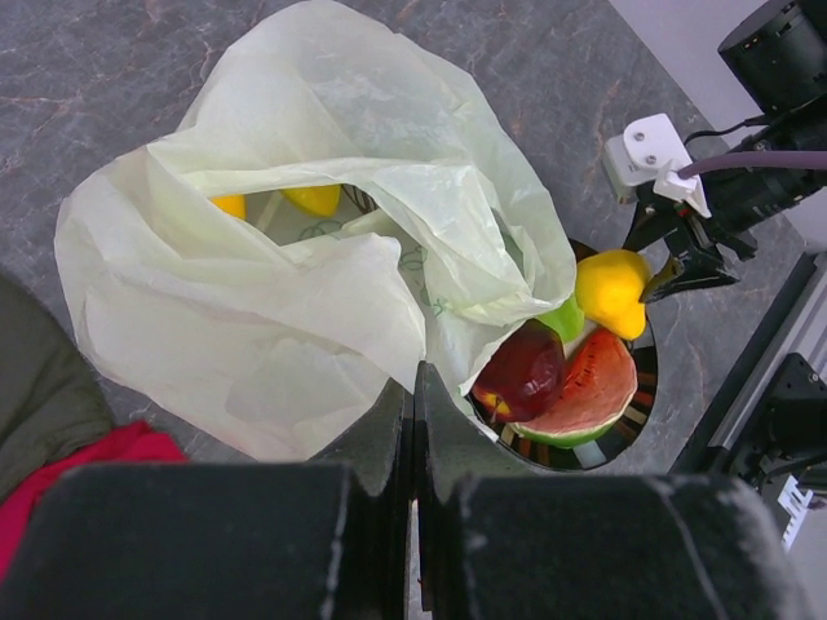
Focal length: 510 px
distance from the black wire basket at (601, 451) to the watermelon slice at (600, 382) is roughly 6 cm
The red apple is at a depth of 39 cm.
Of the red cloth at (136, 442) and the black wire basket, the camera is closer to the red cloth.
